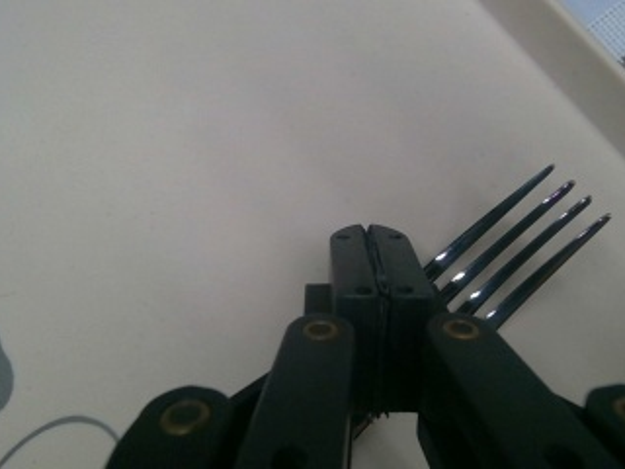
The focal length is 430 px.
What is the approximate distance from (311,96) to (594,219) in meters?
0.087

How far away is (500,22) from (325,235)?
3.31 inches

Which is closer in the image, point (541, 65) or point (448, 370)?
point (448, 370)

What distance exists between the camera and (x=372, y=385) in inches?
3.01

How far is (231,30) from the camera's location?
0.132 meters

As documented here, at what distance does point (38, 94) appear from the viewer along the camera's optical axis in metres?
0.130

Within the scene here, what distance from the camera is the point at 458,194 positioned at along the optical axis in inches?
4.64

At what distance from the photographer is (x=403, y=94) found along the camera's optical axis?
0.125m

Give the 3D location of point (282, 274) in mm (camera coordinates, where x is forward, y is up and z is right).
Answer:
(116, -11, -8)

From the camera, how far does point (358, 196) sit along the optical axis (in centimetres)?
11.9

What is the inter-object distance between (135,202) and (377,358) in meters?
0.083

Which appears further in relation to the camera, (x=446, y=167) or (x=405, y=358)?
(x=446, y=167)

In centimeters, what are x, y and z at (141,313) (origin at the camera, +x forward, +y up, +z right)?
(11.5, -2.1, -4.6)

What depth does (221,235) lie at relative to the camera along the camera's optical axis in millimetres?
119

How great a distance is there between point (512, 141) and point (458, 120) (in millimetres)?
17

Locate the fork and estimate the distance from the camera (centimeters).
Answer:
(502, 243), 11.3 centimeters

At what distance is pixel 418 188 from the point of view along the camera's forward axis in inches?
4.68
